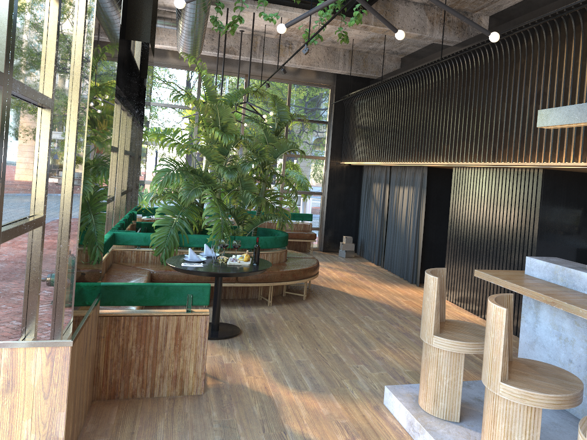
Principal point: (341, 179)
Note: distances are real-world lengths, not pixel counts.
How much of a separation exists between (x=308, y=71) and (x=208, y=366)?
8.02m

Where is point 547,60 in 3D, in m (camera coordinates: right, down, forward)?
(2.10, -1.22, 5.21)

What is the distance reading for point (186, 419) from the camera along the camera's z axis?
11.6 ft

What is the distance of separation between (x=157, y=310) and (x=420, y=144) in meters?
4.95

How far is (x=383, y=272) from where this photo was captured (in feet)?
31.5

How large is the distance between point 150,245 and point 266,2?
11.1 ft

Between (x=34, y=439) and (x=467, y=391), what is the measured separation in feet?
9.71

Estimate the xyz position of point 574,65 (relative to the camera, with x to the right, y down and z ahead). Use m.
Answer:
(2.20, -1.08, 4.82)

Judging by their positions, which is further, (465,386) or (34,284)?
(465,386)

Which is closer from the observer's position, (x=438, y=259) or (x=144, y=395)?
(x=144, y=395)

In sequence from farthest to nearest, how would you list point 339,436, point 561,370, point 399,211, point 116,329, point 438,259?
point 399,211 > point 438,259 > point 116,329 > point 339,436 > point 561,370

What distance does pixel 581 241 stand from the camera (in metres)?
6.08

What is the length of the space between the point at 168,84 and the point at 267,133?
4158mm

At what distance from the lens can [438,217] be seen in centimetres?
889

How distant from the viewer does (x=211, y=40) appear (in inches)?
394

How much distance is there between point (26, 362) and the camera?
8.77ft

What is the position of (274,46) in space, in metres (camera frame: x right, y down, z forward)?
(-1.39, -2.72, 10.37)

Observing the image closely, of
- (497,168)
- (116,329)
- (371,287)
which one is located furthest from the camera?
(371,287)

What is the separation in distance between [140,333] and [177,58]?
26.0ft

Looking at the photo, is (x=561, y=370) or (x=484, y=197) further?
(x=484, y=197)

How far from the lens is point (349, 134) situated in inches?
440

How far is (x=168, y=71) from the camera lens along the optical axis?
1060 cm

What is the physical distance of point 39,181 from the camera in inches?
105
